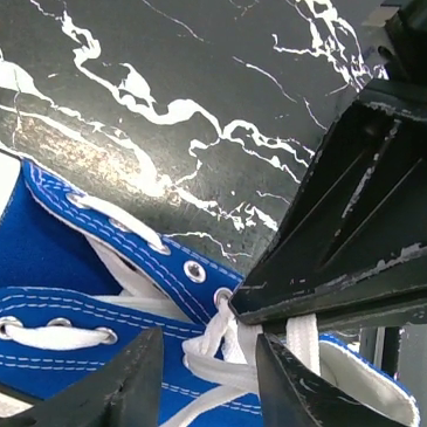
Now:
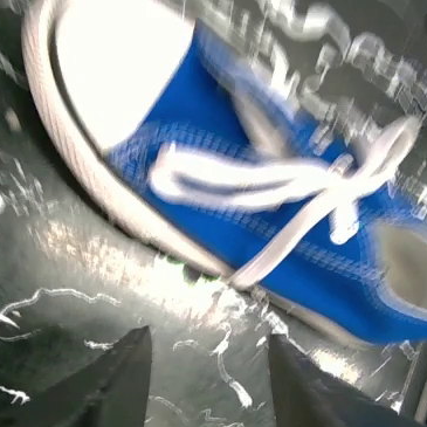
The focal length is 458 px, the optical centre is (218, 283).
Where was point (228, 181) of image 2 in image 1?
[91, 341]
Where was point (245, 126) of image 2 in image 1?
[102, 271]
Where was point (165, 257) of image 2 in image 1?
hidden
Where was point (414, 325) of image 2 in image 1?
out of view
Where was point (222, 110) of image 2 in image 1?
[71, 258]
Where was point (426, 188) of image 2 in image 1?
hidden
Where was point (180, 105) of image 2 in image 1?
[14, 265]
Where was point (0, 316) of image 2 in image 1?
out of view
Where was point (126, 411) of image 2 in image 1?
on the gripper
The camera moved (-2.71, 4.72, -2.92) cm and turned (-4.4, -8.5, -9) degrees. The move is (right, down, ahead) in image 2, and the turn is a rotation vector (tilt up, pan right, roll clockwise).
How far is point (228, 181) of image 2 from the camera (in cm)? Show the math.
Match in image 1: (91, 341)
Lens distortion: small
Corrected for the turn = (91, 341) rotated by (4.4, 8.5, 9) degrees = (158, 290)
Shift in y = 290 - 181 = 109 px
Pixels from centre = 290 - 283 = 7 px
Depth = (focal length · move down - pixels from centre · move ahead) / shift = (458 · 4.72 - 7 · (-2.92)) / 109 = (2161.76 - (-20.44)) / 109 = 2182.2 / 109 = 20.0 cm
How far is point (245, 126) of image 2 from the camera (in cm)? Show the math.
Match in image 1: (102, 271)
Lens distortion: small
Corrected for the turn = (102, 271) rotated by (4.4, 8.5, 9) degrees = (177, 224)
Shift in y = 224 - 126 = 98 px
Pixels from centre = 224 - 283 = -59 px
Depth = (focal length · move down - pixels from centre · move ahead) / shift = (458 · 4.72 - (-59) · (-2.92)) / 98 = (2161.76 - 172.28) / 98 = 1989.48 / 98 = 20.3 cm
